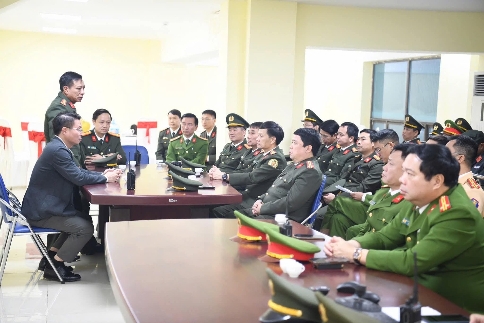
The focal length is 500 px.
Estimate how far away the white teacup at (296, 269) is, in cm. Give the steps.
Edges: (285, 269), (305, 269)
Physical size across the line of sight: about 8.1 cm
Size in the image = 305 - 285 = 20 px
Depth = focal length * physical size / size in the image = 500 * 8.1 / 20 = 202.5 cm
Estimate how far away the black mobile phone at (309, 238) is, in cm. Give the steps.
Edges: (293, 236), (324, 238)
Physical size across the line of sight: about 17.3 cm
Size in the image = sqrt((324 - 293)^2 + (238 - 236)^2) = 31 px
Depth = focal length * physical size / size in the image = 500 * 17.3 / 31 = 279.0 cm
